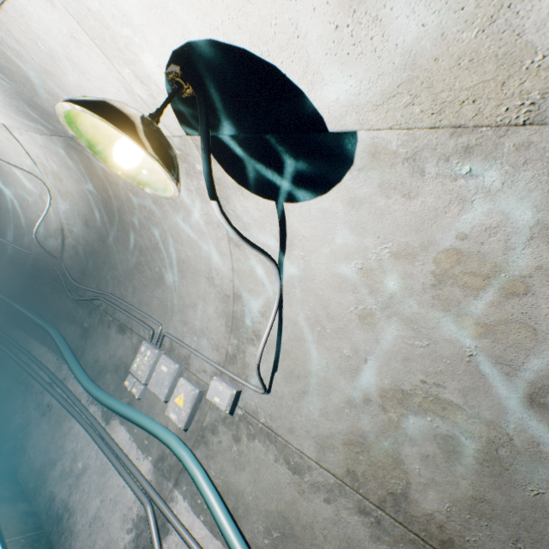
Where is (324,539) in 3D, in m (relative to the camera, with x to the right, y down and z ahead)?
(0.36, 1.93, 1.99)

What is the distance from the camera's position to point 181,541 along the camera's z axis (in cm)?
242

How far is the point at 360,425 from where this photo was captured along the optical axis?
2016 millimetres

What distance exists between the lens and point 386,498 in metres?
1.88

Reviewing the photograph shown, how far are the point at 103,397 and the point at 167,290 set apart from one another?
1.50 m

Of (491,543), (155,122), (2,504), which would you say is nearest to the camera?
(155,122)

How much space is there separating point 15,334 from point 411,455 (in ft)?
18.6

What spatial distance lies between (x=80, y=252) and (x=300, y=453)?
423 centimetres

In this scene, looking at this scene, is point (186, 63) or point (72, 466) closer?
point (186, 63)

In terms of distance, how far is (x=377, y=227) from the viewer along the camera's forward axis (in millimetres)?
1503

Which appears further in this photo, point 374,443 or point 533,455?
point 374,443

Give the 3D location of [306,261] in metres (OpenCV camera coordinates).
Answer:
(0.23, -0.10, 1.97)

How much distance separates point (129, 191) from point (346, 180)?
2.59 metres

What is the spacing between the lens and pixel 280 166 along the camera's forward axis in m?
1.62

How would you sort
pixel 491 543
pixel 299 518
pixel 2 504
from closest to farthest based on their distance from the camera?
pixel 491 543, pixel 299 518, pixel 2 504

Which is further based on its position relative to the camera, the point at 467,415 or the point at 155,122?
the point at 467,415

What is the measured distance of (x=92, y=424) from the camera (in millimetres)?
3314

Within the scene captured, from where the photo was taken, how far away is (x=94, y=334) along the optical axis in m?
4.00

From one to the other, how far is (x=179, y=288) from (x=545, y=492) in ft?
10.6

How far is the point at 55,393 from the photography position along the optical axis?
3662 mm

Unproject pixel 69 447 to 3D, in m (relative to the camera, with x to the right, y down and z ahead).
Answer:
(-2.54, 2.15, 3.41)

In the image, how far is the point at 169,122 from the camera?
1640 millimetres

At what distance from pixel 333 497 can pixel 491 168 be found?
2331mm
